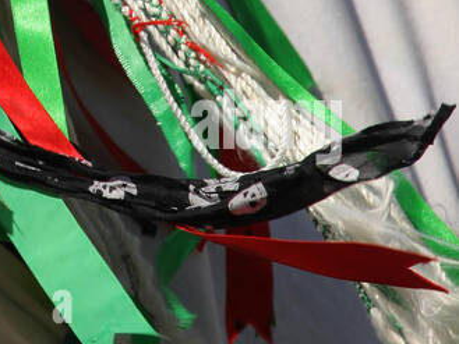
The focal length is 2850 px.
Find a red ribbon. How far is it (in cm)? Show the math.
Location: (331, 258)
Edge pixels: (180, 230), (445, 290)
Apparent size = sqrt((445 - 180)^2 + (290 - 230)^2) = 272 px
Actual size: about 12.4 cm
Distance = focal length * actual size / apparent size = 2850 * 12.4 / 272 = 129.9 cm
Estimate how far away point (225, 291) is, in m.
1.431
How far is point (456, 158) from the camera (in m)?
1.542
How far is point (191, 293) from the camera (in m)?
1.398
